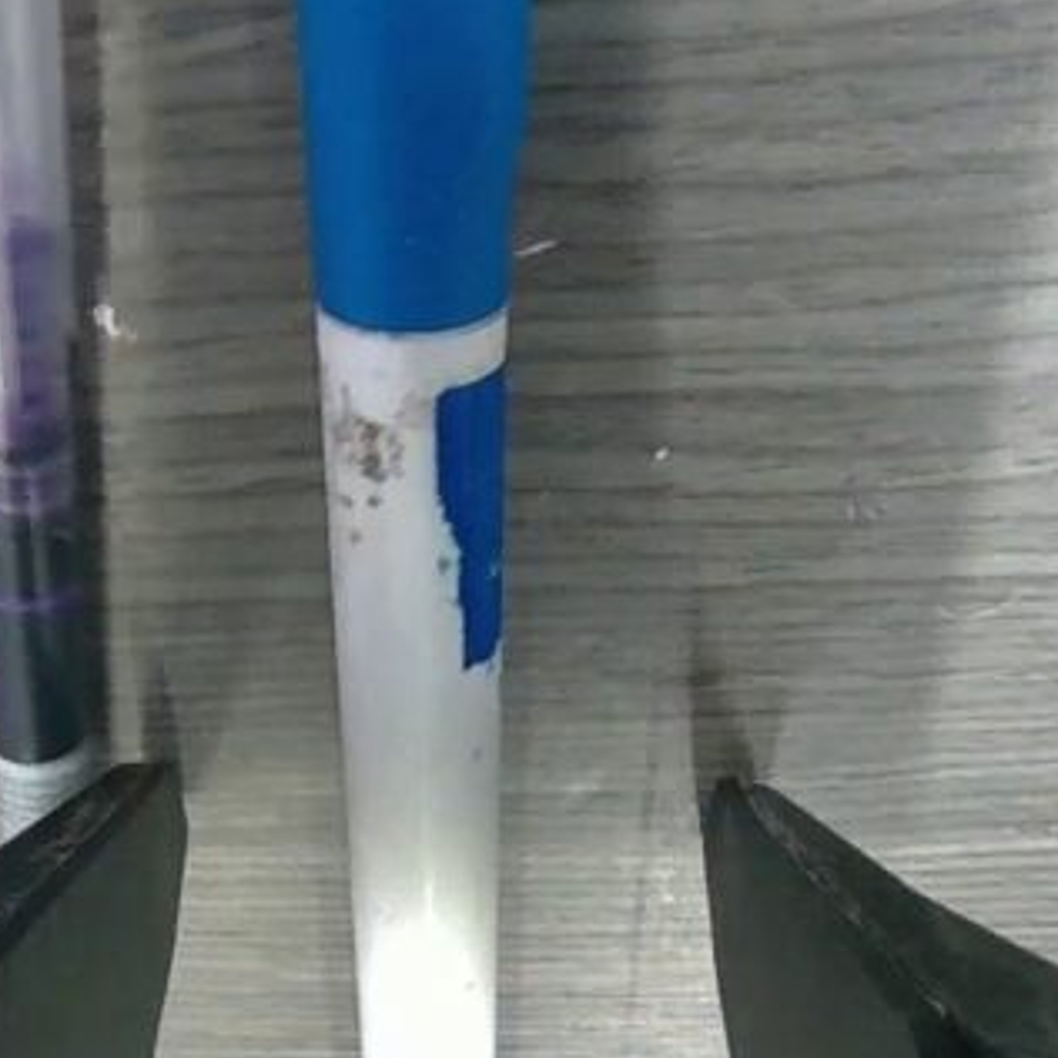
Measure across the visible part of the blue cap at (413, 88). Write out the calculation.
True size ~ 1.5 cm
Opposite edges: (303, 88), (527, 88)
Apparent size = 527 - 303 = 224 px
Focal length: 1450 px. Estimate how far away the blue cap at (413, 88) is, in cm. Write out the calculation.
Depth = focal length * true size / apparent size = 1450 * 1.5 / 224 = 9.7 cm
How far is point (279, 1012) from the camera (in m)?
0.174
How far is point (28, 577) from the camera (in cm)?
13.3
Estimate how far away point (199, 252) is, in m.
0.118
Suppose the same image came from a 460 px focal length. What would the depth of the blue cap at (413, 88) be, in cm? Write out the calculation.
Depth = focal length * true size / apparent size = 460 * 1.5 / 224 = 3.1 cm
